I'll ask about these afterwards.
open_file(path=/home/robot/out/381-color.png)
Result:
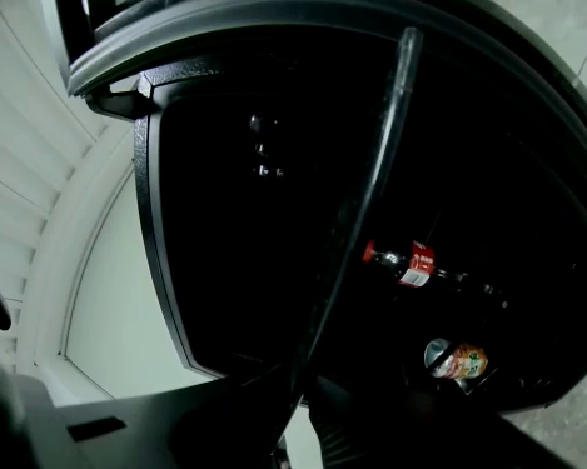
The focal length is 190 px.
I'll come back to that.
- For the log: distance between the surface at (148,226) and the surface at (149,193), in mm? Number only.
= 31
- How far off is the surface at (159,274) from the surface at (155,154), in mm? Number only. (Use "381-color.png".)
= 118
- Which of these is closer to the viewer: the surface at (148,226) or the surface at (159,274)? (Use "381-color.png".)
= surface at (148,226)
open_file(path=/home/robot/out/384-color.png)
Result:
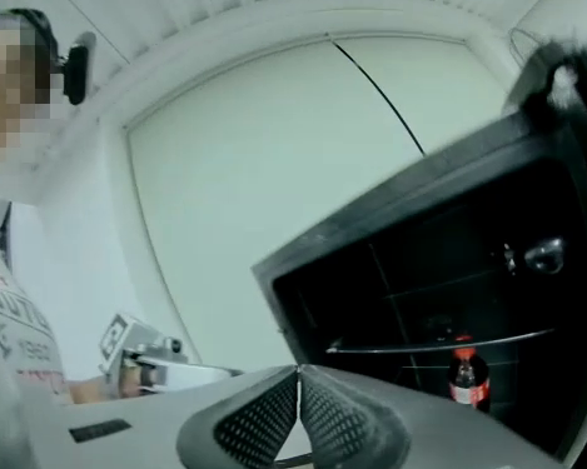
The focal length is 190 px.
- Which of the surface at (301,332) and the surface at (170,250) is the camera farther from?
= surface at (170,250)
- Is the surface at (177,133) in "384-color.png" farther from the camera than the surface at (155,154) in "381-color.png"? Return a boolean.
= True
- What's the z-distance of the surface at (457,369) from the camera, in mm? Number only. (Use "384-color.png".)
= 162
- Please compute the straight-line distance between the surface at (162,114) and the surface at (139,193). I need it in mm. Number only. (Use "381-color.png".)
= 65
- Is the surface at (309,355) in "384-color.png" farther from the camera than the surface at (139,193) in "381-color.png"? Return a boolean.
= True
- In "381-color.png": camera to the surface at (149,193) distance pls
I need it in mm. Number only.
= 132
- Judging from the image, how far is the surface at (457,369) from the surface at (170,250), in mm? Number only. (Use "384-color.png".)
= 1215
